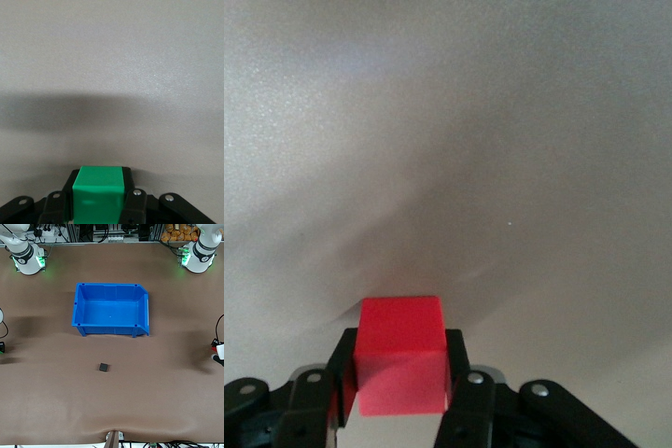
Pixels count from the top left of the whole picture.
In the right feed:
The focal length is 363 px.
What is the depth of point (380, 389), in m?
0.144
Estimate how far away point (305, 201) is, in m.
0.141
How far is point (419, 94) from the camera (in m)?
0.128
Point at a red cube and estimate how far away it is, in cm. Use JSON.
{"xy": [402, 353], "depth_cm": 13.9}
